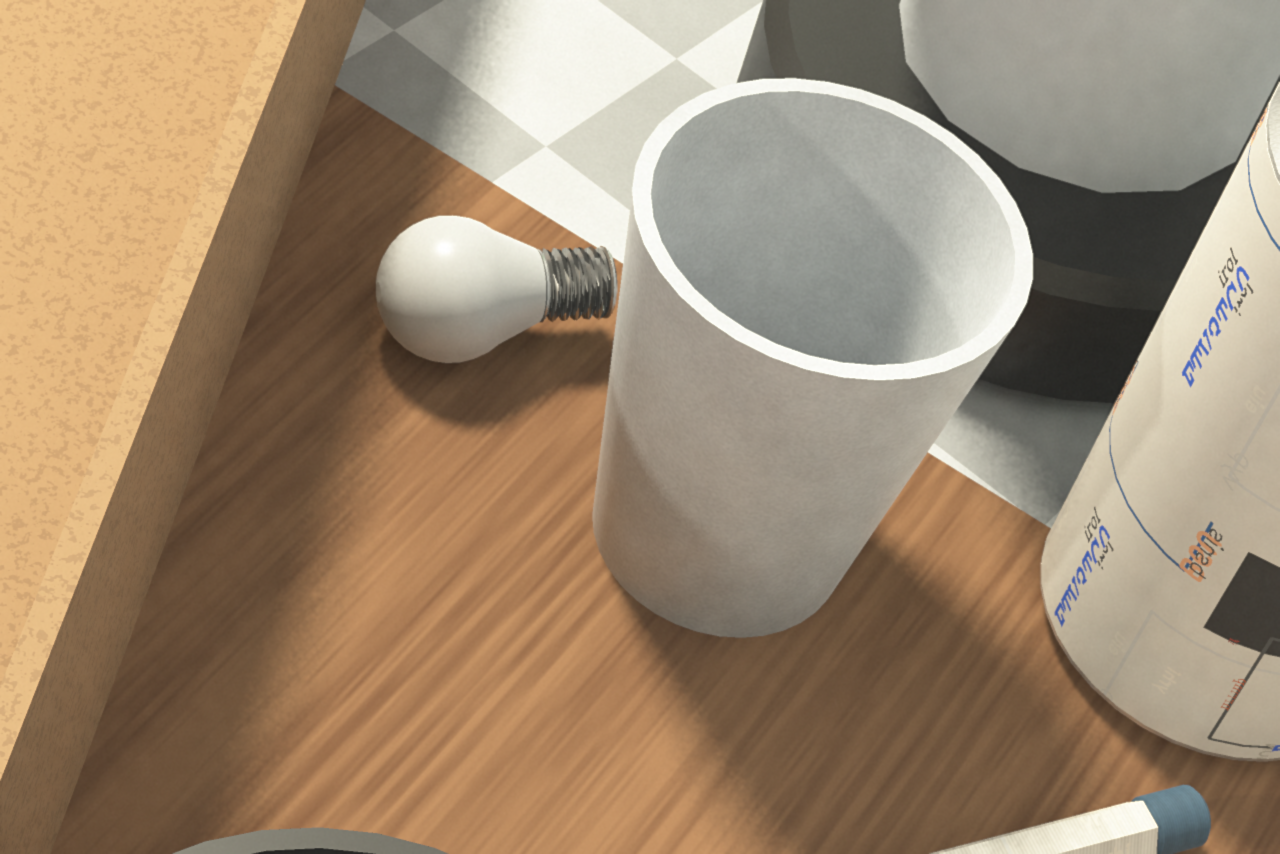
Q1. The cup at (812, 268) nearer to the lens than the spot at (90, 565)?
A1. No.

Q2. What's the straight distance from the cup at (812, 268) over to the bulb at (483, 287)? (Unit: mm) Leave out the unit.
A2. 60

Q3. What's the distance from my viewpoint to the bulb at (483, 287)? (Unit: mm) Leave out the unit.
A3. 530

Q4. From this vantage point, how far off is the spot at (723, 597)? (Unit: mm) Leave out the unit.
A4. 509

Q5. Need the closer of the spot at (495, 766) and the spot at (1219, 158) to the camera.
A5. spot at (495, 766)

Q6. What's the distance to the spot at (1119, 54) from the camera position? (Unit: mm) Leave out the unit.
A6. 540

